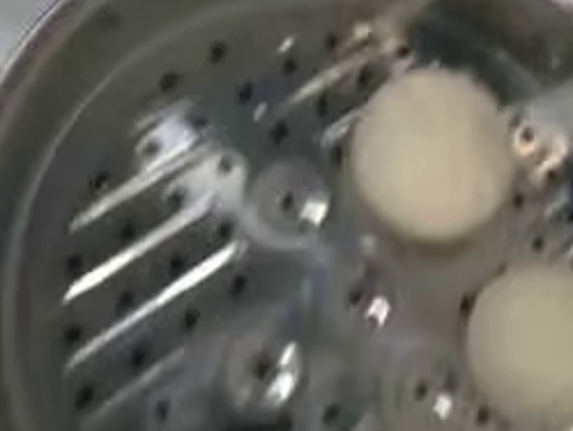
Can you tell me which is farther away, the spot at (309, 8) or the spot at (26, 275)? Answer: The spot at (309, 8).
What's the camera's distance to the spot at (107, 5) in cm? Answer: 29.1 cm.
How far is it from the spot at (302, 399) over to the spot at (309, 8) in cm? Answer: 18.2 cm.
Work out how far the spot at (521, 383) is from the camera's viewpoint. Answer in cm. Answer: 30.2 cm.
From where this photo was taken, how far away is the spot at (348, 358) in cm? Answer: 33.1 cm.
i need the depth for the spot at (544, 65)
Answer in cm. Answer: 34.7 cm.
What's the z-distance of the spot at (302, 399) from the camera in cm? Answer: 32.5 cm.
